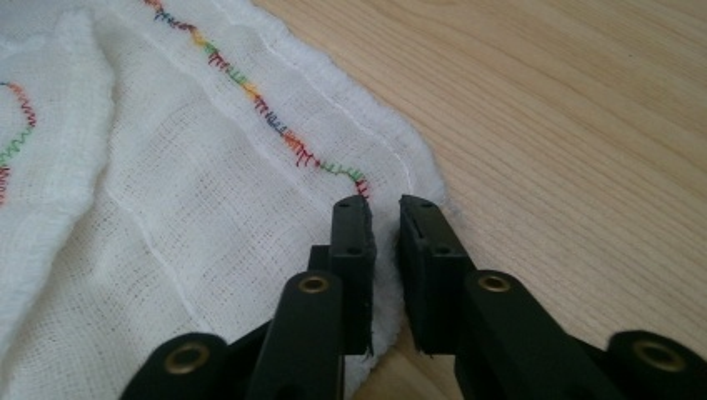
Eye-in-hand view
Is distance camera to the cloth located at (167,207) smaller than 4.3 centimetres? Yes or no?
No.

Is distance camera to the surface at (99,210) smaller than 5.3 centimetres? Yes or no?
No.

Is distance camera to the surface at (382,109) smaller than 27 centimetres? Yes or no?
Yes.

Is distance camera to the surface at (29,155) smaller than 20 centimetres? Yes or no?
Yes.

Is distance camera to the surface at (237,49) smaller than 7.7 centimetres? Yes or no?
No.

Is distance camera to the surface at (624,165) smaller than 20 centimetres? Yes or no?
Yes.

